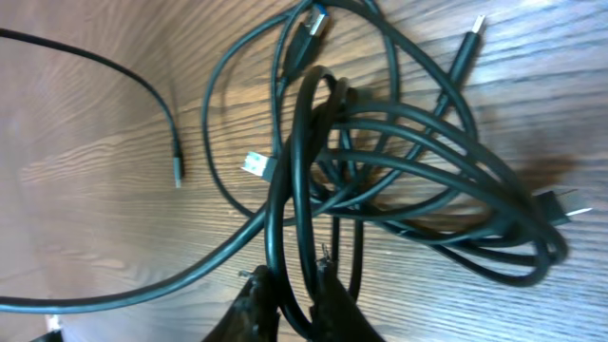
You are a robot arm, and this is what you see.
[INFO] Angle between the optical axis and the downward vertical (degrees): 38
